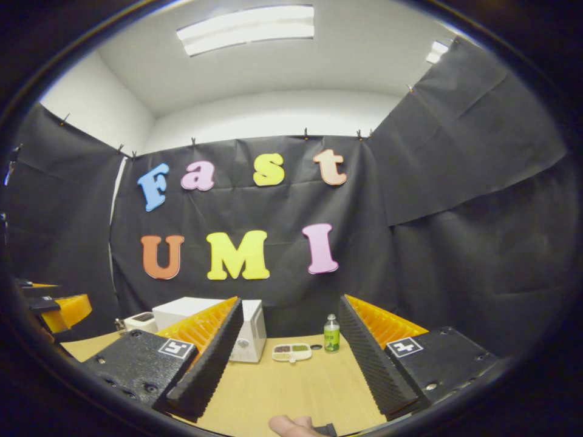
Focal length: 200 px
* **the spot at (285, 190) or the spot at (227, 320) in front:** the spot at (227, 320)
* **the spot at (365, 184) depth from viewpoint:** 108.5 cm
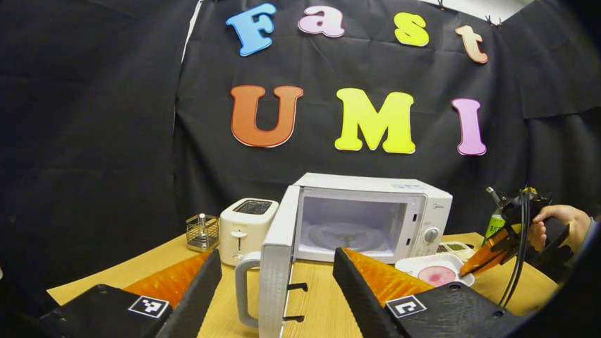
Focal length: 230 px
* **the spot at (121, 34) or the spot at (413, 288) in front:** the spot at (413, 288)
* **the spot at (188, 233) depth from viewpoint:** 54.2 cm
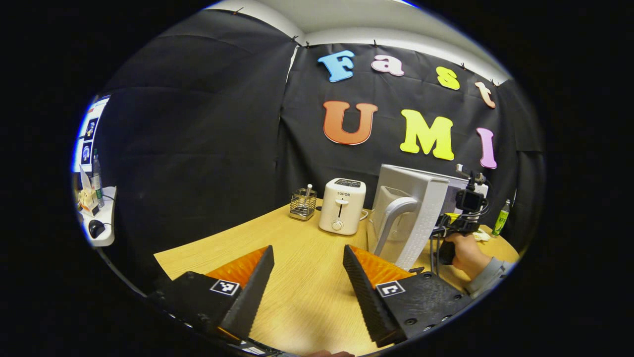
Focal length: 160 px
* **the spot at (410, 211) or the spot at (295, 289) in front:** the spot at (410, 211)
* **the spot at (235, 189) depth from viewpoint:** 74.6 cm
